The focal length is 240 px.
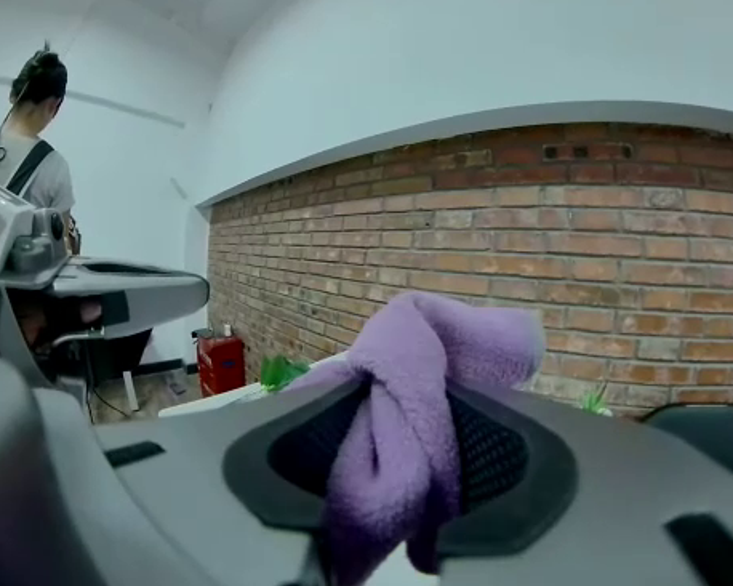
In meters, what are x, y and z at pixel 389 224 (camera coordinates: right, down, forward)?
(0.072, -0.219, 0.752)

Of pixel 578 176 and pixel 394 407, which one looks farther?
pixel 578 176

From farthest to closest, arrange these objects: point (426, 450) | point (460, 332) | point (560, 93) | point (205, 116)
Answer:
point (205, 116), point (560, 93), point (460, 332), point (426, 450)

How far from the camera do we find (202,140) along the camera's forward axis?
1799 mm

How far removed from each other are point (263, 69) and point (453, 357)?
1817 mm

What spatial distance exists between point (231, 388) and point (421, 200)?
1.61 meters

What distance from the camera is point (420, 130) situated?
536 millimetres

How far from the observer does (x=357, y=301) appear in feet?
2.82

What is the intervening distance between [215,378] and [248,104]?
5.534ft

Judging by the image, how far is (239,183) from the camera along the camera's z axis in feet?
3.83

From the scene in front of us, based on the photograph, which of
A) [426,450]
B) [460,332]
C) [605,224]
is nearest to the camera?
[426,450]

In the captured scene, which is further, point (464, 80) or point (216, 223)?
point (216, 223)

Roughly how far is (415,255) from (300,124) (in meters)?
0.70

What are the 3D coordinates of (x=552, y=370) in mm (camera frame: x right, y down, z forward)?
(443, 205, 480)

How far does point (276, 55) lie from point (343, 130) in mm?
1029

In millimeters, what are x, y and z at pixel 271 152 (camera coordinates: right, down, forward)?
(-441, -605, 943)

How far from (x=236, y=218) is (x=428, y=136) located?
1.46 metres

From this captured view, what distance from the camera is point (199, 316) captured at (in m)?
2.05

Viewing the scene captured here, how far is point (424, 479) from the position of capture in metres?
0.08

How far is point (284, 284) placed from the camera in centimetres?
116.1

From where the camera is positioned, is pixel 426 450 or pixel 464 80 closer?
pixel 426 450

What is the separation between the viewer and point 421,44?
1.505 feet

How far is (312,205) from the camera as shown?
996 millimetres
